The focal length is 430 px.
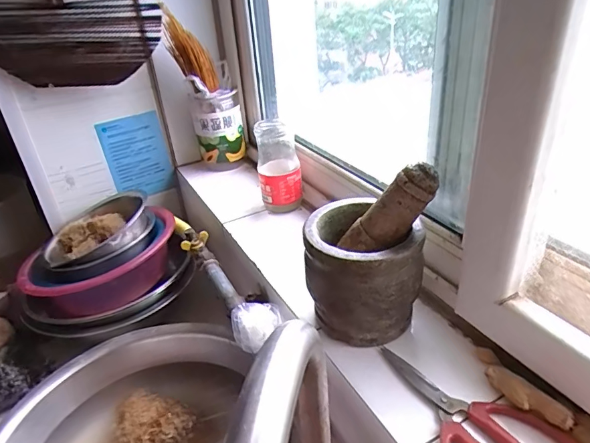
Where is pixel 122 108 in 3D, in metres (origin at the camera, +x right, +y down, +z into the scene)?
(-0.295, -0.193, 0.744)

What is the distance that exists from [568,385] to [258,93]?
24.26 inches

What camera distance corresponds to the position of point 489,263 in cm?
34.0

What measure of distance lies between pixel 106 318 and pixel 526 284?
1.690 ft

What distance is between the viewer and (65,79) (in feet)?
2.105

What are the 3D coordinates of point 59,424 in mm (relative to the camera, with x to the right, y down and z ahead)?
(-272, 235, 503)

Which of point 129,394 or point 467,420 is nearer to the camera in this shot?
point 467,420

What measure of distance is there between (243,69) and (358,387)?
56.7 cm

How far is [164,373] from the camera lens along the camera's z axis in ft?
1.815

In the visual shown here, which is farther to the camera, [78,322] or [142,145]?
[142,145]

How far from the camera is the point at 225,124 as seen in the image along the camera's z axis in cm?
74.3

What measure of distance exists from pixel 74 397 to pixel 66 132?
427 mm

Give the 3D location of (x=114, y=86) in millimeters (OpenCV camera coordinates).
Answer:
(-286, -213, 687)

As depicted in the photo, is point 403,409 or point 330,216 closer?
point 403,409

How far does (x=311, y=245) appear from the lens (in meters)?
0.366

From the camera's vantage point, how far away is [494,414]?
1.057ft

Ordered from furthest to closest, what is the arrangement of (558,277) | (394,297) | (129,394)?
(129,394) > (394,297) > (558,277)

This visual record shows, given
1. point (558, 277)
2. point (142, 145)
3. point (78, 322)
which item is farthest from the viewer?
point (142, 145)

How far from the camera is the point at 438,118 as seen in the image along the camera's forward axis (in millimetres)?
417

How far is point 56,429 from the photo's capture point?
497 millimetres

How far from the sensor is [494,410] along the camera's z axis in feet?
1.061

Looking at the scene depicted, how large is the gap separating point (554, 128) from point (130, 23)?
1.871ft

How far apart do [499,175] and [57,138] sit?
690mm
